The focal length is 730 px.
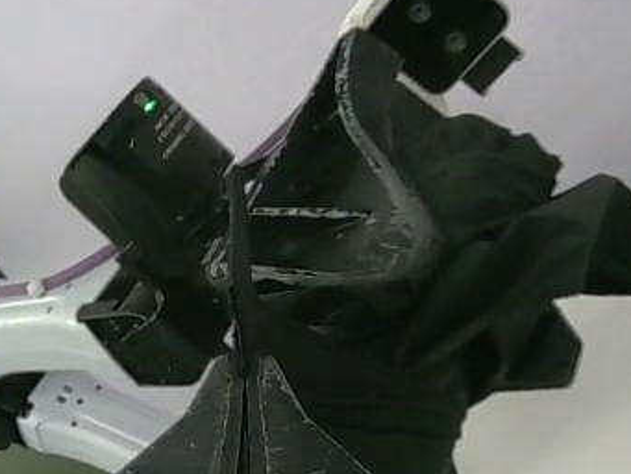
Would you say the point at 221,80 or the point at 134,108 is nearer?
the point at 134,108

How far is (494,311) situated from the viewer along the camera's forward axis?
0.167 m

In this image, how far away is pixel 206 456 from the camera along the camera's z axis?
0.294ft

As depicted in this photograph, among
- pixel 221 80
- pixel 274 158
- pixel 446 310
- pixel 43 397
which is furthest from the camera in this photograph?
pixel 221 80

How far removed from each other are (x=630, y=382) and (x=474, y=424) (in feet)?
0.491

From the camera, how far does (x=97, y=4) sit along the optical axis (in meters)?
0.701

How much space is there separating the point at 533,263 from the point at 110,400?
1.416 ft

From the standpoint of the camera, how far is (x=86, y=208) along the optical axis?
321mm

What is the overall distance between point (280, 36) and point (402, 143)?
50.6 cm

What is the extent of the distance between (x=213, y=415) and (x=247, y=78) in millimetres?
651

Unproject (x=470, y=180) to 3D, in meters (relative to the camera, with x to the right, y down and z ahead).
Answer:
(0.039, -0.014, 0.187)

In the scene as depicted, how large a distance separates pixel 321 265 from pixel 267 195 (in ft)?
0.143

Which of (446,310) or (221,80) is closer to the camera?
(446,310)

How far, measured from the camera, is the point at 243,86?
0.731 m

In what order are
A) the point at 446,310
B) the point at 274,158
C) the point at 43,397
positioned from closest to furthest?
1. the point at 446,310
2. the point at 274,158
3. the point at 43,397

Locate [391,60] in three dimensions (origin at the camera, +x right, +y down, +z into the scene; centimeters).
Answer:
(2.6, -6.1, 26.1)

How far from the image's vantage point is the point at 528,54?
71.7cm

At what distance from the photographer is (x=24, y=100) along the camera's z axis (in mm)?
742

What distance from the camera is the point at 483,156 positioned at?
194 millimetres

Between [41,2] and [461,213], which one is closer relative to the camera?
[461,213]

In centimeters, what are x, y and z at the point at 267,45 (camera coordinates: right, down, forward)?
(-4.8, -18.5, 71.5)

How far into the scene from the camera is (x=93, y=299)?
409 millimetres

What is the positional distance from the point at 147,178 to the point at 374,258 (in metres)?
0.149
